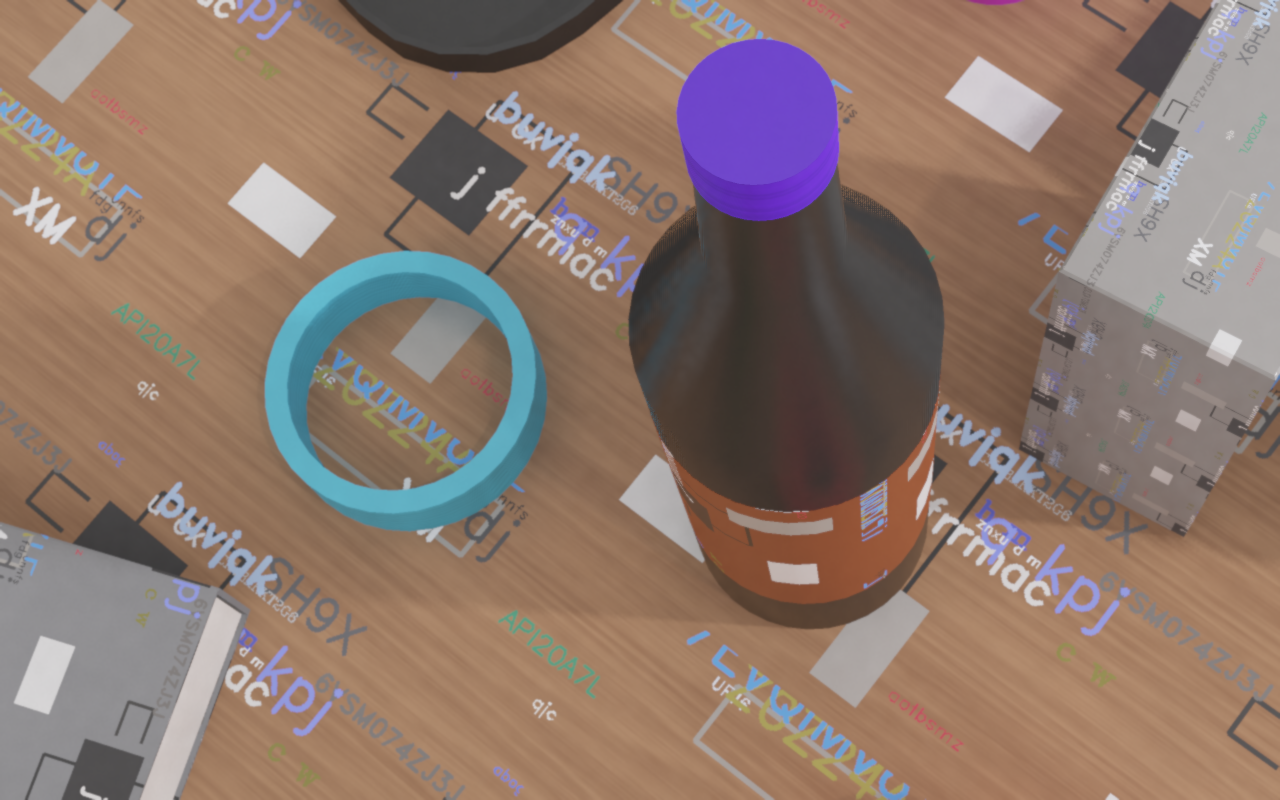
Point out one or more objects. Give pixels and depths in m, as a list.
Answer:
- bottle (789,350): 0.443 m

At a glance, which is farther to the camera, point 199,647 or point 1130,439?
point 199,647

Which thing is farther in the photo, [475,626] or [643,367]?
[475,626]

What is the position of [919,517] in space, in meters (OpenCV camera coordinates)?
(0.082, 0.034, 0.593)

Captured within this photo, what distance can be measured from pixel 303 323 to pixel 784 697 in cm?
20.2

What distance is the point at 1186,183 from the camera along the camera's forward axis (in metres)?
0.512

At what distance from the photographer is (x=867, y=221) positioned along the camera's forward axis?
17.86 inches

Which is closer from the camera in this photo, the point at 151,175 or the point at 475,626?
the point at 475,626

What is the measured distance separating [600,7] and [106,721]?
29.8 centimetres

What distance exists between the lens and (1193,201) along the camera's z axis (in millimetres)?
510

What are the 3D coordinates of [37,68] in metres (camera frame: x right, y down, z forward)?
(-0.223, -0.122, 0.747)

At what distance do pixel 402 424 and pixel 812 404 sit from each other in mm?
261

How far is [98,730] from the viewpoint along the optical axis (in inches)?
24.89

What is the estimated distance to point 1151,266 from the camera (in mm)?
506

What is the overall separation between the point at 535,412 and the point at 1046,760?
0.648 ft

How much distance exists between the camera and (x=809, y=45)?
2.343 feet

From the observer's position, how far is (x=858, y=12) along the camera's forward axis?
2.349ft

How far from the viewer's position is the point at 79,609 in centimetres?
64.5
